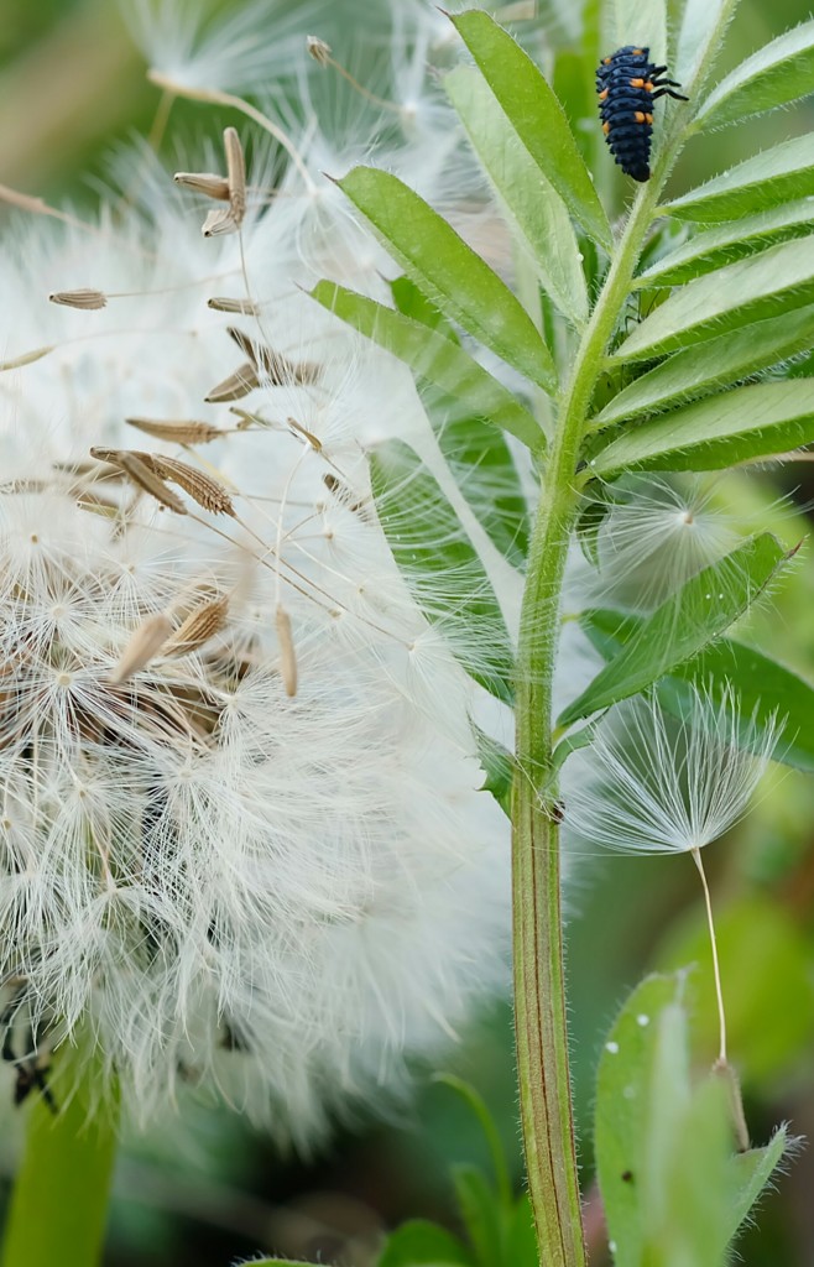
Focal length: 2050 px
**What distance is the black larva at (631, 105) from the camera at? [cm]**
About 7.1 cm.

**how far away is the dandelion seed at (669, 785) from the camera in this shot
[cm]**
About 7.8 cm.

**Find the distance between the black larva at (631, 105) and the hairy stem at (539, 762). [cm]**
About 2.3 cm.

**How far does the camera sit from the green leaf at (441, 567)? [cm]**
About 7.8 cm.

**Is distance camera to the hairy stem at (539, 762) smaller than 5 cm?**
No.

